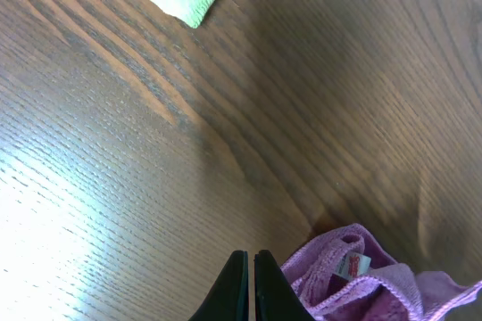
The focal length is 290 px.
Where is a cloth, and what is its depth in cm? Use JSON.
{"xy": [390, 294], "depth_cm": 19.4}
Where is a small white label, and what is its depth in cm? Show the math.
Pixel: (353, 267)
Opposite edges: (346, 279), (359, 254)
Apparent size = √((359 - 346)² + (279 - 254)²) = 28 px
Actual size ≈ 1.8 cm
Depth = focal length · actual size / apparent size = 290 · 1.8 / 28 = 18.6 cm
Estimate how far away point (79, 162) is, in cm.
17.5
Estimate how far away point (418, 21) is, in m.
0.247
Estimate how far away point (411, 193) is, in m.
0.267
